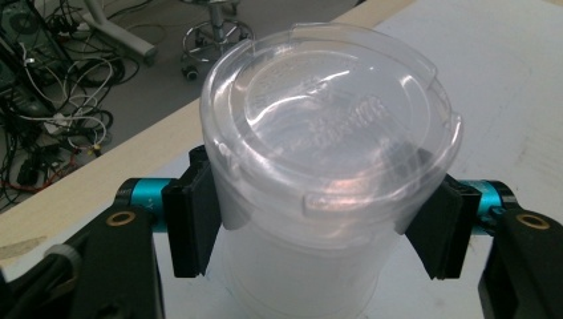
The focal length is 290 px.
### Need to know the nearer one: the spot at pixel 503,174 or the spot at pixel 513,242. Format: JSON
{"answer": "spot at pixel 513,242"}

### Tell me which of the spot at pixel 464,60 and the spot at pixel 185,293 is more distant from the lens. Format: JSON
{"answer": "spot at pixel 464,60"}

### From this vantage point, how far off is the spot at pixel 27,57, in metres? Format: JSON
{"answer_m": 1.101}

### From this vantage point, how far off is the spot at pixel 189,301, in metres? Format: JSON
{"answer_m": 0.214}

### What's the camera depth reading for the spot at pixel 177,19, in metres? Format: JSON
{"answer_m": 1.606}

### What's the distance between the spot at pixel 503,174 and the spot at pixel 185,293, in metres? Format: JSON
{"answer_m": 0.312}

